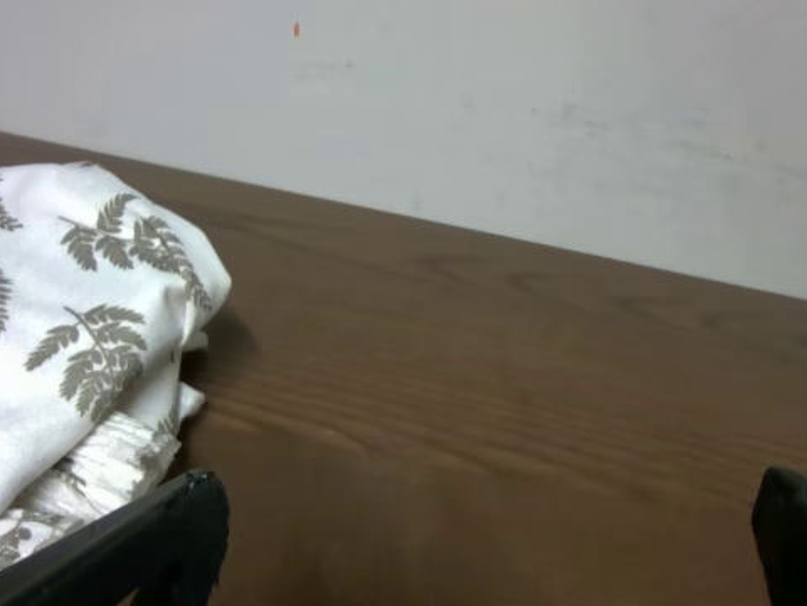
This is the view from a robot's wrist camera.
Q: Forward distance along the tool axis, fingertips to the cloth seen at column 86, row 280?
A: roughly 157mm
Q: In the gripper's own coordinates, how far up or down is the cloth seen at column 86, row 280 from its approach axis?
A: down: 28mm
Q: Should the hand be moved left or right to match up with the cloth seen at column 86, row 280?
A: left
